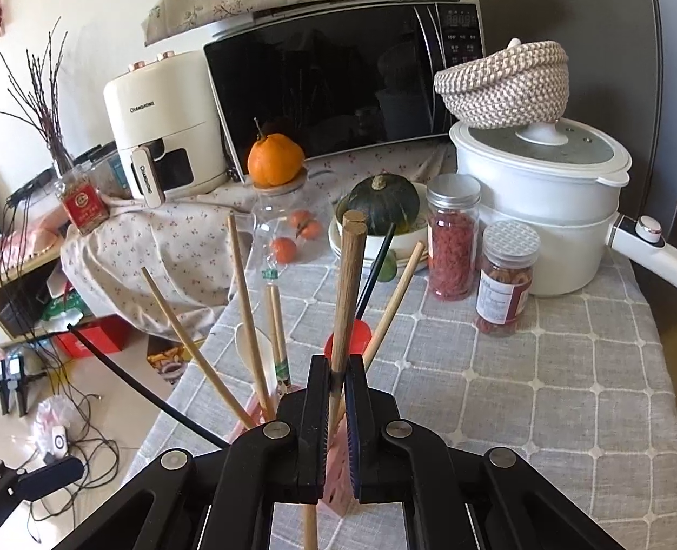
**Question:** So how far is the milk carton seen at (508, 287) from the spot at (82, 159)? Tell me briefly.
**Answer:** I don't see a milk carton.

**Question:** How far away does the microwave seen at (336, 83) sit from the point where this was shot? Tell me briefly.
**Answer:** The camera is separated from the microwave seen at (336, 83) by 46.1 cm.

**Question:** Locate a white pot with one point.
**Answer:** (541, 201)

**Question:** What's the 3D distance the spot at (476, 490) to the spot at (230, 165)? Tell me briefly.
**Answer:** Measured point to point, the spot at (476, 490) and the spot at (230, 165) are 67.2 cm apart.

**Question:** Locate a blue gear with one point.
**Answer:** I can't see the blue gear here.

